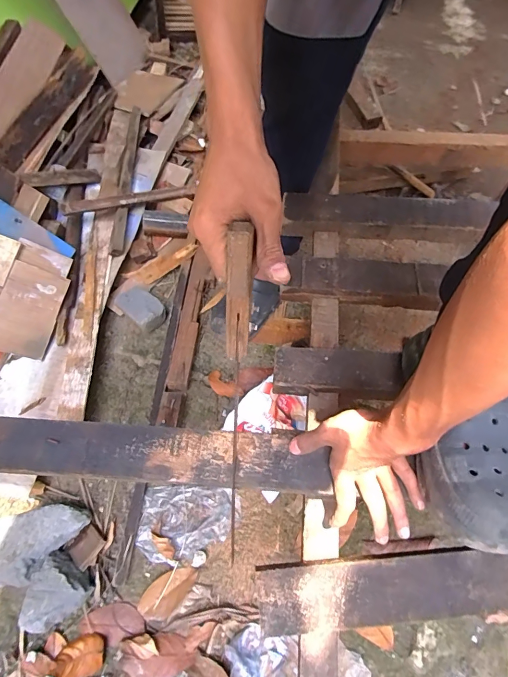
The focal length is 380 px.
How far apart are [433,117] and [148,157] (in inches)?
39.84

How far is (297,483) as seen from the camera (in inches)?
16.76

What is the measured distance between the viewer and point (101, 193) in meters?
1.026

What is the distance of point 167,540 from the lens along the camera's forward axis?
70.6 cm

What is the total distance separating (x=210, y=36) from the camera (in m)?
0.291

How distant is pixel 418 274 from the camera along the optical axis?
59.5 centimetres

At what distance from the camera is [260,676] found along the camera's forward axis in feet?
2.014

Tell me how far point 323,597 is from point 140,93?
1471 millimetres

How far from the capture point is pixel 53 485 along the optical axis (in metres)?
0.755

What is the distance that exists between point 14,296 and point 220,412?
0.485m

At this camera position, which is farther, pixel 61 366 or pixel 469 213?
pixel 61 366

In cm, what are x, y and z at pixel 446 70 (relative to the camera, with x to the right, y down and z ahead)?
(73.7, -102.5, 147.1)

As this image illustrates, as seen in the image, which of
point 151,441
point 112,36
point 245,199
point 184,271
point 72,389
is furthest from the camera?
point 112,36

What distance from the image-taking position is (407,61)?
1466 mm

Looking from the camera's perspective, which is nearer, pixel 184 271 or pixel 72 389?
pixel 72 389

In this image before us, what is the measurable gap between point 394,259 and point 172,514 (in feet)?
2.719

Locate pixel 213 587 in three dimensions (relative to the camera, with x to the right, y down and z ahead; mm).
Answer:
(-72, 445, 687)

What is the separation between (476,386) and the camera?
23.0cm

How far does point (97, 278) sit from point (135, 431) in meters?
0.559

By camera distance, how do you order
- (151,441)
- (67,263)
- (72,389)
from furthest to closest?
1. (67,263)
2. (72,389)
3. (151,441)

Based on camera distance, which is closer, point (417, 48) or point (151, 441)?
point (151, 441)

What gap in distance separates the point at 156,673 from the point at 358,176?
120.0cm

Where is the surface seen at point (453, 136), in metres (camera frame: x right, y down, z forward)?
(0.436, -0.441, 0.840)
